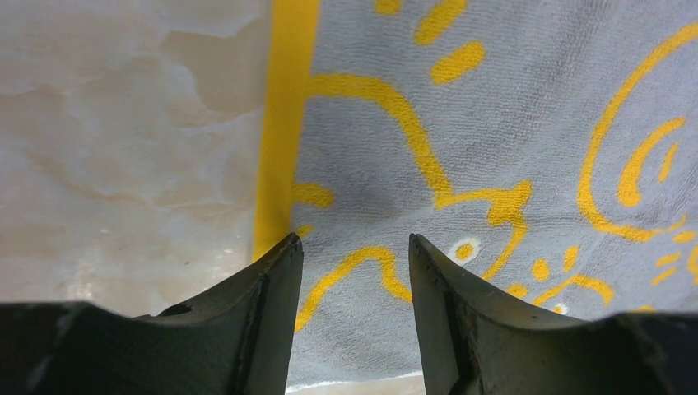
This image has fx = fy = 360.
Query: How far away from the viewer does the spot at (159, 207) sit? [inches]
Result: ~5.2 inches
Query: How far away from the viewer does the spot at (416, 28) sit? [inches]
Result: ~4.8 inches
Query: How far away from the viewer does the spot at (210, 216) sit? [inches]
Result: ~5.5 inches
